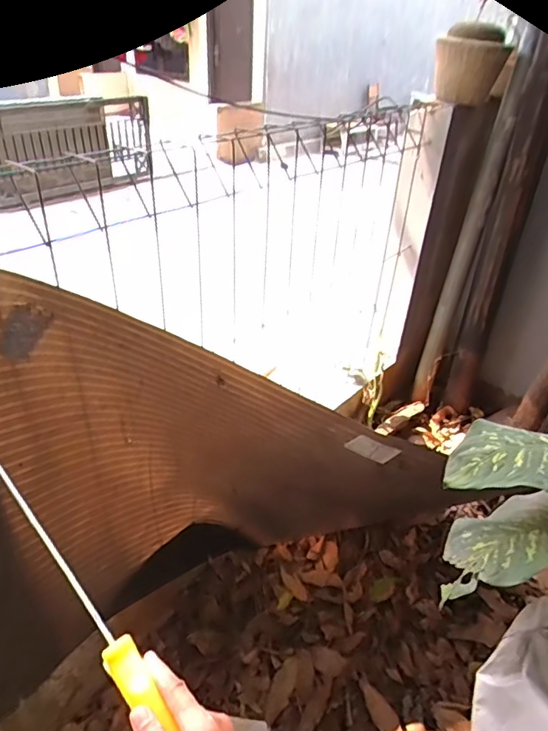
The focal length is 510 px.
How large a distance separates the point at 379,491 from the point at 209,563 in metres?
0.563

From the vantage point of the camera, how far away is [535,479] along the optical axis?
31.04 inches

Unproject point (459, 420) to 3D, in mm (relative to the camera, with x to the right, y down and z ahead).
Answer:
(723, 214, 1979)

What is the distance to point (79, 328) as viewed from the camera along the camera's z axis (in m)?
0.820

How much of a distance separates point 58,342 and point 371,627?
1.085 metres

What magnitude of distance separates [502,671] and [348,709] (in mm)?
469

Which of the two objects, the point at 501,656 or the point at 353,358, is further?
the point at 353,358

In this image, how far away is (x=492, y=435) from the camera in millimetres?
890

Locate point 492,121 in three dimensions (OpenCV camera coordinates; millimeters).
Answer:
(698, -778, 1621)

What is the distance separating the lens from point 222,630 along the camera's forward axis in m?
1.374

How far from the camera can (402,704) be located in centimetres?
118.7

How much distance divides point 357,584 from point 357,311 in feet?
2.901

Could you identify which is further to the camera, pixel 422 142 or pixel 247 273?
pixel 422 142

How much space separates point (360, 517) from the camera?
129.7cm

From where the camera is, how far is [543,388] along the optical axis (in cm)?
182.5

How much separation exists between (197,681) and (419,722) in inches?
22.28

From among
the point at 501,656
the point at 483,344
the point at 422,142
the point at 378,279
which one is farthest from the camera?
the point at 483,344

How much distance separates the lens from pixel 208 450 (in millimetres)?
1091

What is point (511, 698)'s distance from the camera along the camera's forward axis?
2.660 feet

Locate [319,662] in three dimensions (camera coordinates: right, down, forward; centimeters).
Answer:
(11.2, 73.0, 124.9)

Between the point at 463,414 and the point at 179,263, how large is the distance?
1.452 meters

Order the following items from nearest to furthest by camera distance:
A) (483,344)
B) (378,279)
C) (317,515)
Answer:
(317,515) → (378,279) → (483,344)

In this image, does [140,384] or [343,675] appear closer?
[140,384]
